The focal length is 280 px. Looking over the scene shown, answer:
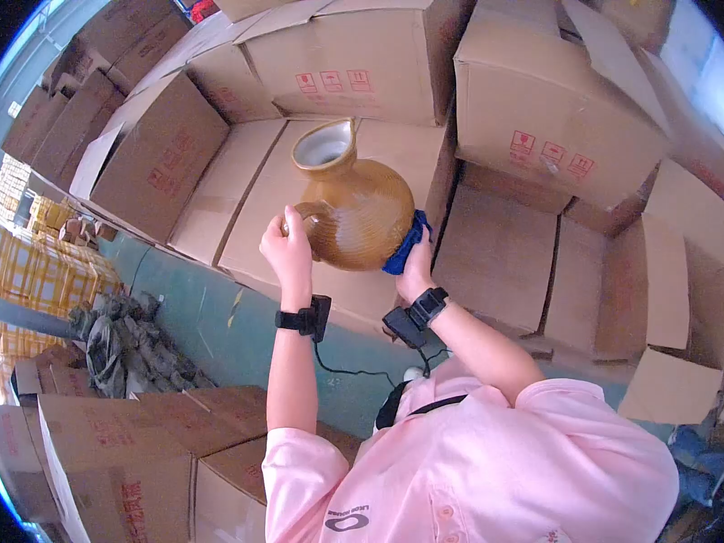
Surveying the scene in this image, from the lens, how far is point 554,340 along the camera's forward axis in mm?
774

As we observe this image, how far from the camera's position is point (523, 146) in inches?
19.28

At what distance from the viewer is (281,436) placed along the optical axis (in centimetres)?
29.8

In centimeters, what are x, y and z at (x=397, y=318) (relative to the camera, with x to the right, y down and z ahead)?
(5.2, 7.0, 40.7)

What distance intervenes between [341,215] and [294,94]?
0.488 meters

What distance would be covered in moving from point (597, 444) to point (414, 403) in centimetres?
33.0

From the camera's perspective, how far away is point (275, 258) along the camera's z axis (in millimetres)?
353

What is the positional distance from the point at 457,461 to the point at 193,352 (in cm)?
206.4

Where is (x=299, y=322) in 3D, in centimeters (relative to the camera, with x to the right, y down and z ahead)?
(-8.1, 6.6, 34.9)

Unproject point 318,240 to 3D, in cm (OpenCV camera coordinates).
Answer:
(-6.6, -4.7, 42.5)

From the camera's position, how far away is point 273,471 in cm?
25.7

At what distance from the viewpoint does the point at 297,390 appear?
0.340 metres

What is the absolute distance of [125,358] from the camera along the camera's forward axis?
1.276 metres

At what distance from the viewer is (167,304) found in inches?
79.65

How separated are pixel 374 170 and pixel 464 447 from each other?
1.256 feet

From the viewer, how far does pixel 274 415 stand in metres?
0.326
